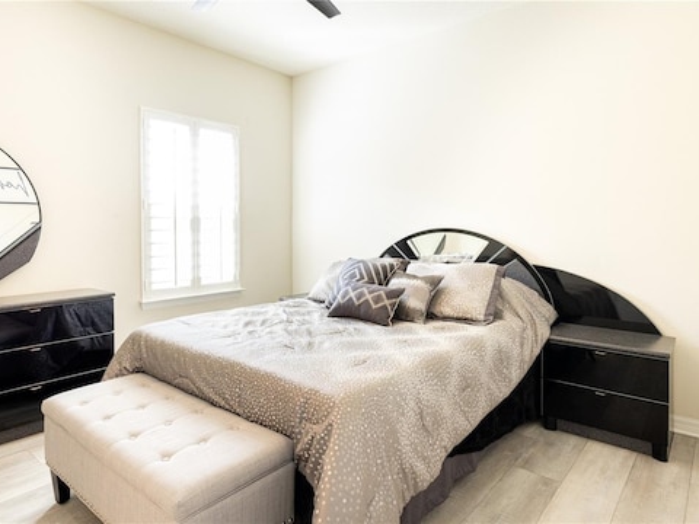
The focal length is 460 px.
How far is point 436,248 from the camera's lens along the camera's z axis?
150 inches

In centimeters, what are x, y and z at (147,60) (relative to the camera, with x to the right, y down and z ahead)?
(-164, -163, 369)

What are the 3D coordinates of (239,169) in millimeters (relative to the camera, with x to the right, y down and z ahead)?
(-1072, -899, 4445)

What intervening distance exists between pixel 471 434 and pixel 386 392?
72 cm

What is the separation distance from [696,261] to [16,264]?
14.0ft

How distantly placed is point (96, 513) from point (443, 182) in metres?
3.15

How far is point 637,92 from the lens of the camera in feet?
9.43

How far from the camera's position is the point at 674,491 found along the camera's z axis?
220 cm

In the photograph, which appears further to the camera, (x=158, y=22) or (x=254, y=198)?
(x=254, y=198)

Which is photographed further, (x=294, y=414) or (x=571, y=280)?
(x=571, y=280)

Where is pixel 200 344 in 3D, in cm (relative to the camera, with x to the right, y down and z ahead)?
(-73, 40, 222)

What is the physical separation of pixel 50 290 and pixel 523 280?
338 centimetres

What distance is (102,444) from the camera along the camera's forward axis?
1660mm

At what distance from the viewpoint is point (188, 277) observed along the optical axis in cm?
408

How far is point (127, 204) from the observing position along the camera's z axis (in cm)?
366

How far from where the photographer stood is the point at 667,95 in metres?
2.78

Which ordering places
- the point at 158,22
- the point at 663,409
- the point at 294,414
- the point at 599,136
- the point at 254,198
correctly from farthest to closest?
the point at 254,198
the point at 158,22
the point at 599,136
the point at 663,409
the point at 294,414

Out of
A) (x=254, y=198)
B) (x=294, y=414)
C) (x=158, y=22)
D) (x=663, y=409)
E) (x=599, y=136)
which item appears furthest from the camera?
(x=254, y=198)

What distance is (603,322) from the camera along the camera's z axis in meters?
3.06

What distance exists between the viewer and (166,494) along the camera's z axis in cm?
137

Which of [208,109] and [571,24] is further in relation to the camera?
[208,109]

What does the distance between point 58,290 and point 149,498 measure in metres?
2.41

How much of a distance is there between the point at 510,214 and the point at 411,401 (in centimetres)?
209
